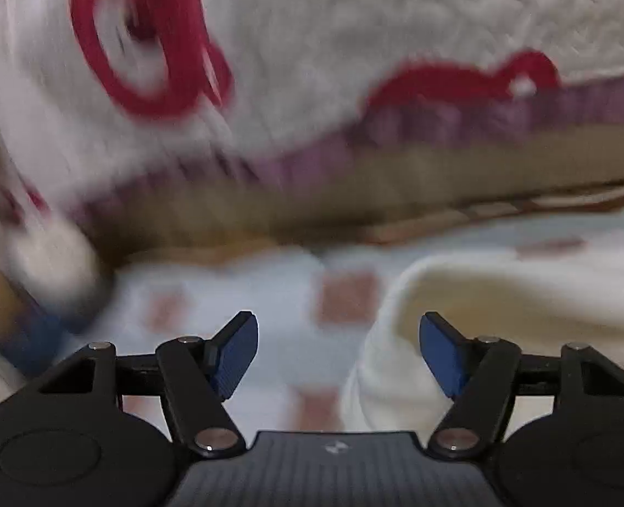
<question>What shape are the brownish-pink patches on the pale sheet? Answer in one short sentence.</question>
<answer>The patches are roughly square.</answer>
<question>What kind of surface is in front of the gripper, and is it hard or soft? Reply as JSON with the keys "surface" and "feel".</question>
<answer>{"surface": "fabric bedding", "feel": "soft"}</answer>
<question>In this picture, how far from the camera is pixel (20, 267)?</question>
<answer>42.1 centimeters</answer>
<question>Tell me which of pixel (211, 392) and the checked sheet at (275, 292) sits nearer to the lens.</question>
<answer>pixel (211, 392)</answer>
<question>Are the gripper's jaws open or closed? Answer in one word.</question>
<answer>Open</answer>
